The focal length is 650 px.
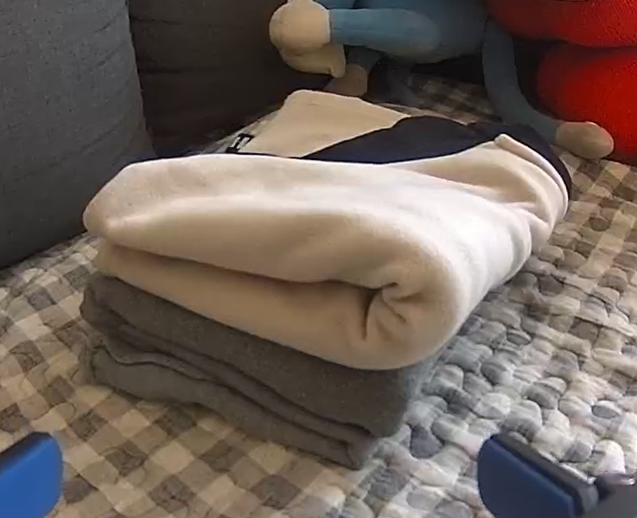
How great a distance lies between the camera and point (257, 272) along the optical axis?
0.267 metres

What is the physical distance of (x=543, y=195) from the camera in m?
0.337

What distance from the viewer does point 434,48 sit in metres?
0.546

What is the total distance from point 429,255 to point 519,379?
0.434 feet

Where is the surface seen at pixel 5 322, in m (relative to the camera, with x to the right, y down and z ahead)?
(-0.195, 0.038, 0.369)

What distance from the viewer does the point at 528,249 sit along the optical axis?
0.303 metres

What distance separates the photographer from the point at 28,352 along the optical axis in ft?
1.143

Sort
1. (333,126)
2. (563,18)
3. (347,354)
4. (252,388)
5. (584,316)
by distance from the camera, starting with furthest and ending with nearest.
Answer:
(563,18) → (333,126) → (584,316) → (252,388) → (347,354)

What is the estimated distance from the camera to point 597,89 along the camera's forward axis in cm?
51.2

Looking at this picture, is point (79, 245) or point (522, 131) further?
point (522, 131)

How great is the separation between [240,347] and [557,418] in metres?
0.158

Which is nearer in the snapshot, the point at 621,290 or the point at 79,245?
the point at 621,290

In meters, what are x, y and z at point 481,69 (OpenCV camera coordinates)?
(0.173, -0.198, 0.642)

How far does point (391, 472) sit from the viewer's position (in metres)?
0.276

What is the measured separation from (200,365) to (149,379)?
3.0 centimetres

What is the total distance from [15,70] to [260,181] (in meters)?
0.217

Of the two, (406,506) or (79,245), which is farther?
(79,245)

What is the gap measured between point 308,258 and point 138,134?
31.1 cm

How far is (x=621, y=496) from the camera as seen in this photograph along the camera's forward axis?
87 mm

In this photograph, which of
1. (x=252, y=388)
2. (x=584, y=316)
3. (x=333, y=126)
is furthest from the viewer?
(x=333, y=126)

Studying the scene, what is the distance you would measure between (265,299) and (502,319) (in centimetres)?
16.1

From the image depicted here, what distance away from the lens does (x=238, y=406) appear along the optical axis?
30.2cm

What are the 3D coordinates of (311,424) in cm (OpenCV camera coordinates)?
(-0.3, 7.4, 28.5)
